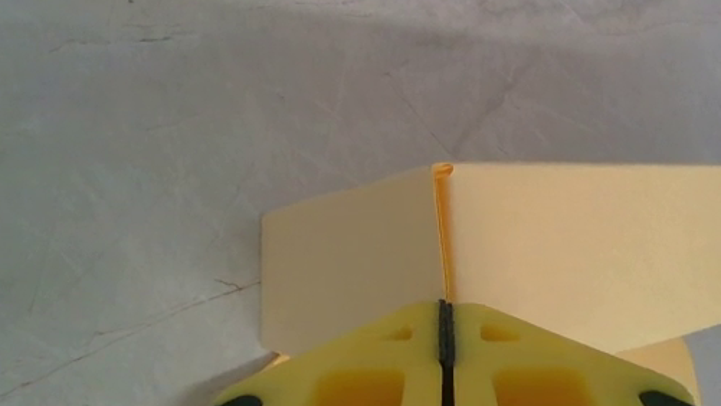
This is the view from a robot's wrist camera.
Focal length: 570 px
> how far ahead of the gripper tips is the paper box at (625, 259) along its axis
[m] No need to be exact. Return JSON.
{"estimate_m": 0.03}
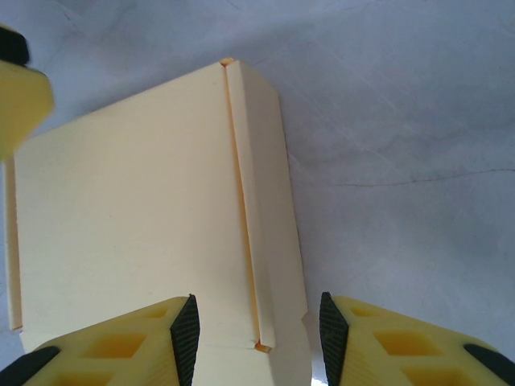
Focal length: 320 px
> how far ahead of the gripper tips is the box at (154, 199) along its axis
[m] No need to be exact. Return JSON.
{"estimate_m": 0.04}
